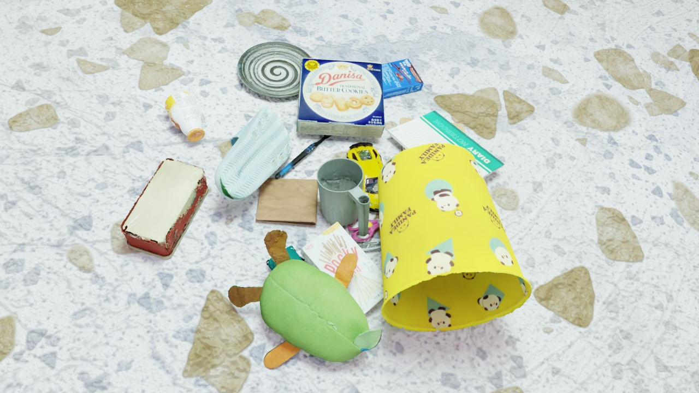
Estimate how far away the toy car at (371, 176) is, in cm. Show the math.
Edges: (349, 146), (378, 210)
Actual size ≈ 14.1 cm
Apparent size = √((378 − 349)² + (210 − 146)²) = 70 px
Focal length ≈ 500 px
Depth = focal length × actual size ÷ apparent size = 500 × 14.1 ÷ 70 = 100.7 cm
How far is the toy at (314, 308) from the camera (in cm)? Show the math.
Edges: (228, 291), (381, 337)
Actual size ≈ 25.7 cm
Apparent size = √((381 − 228)² + (337 − 291)²) = 160 px
Depth = focal length × actual size ÷ apparent size = 500 × 25.7 ÷ 160 = 80.3 cm
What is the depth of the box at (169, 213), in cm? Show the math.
Edges: (192, 165), (139, 249)
Actual size ≈ 17.6 cm
Apparent size = √((192 − 139)² + (249 − 165)²) = 99 px
Depth = focal length × actual size ÷ apparent size = 500 × 17.6 ÷ 99 = 88.9 cm
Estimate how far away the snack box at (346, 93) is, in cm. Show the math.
Edges: (299, 100), (383, 100)
Actual size ≈ 18.2 cm
Apparent size = 383 − 299 = 84 px
Depth = focal length × actual size ÷ apparent size = 500 × 18.2 ÷ 84 = 108.3 cm
